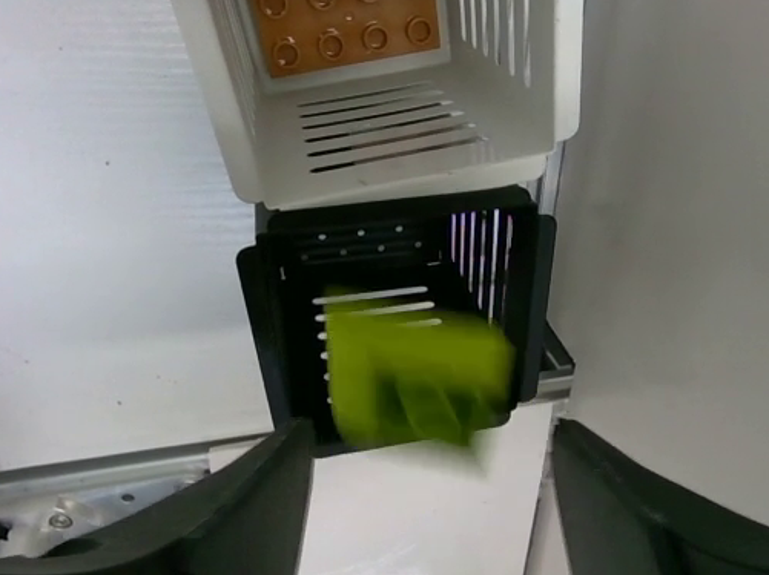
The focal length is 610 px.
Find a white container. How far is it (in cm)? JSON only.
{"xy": [470, 114], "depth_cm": 18.5}
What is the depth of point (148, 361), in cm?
28.1
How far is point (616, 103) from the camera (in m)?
0.271
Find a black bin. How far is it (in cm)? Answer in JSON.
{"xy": [467, 252], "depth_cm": 23.9}
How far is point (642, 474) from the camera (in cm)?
10.4
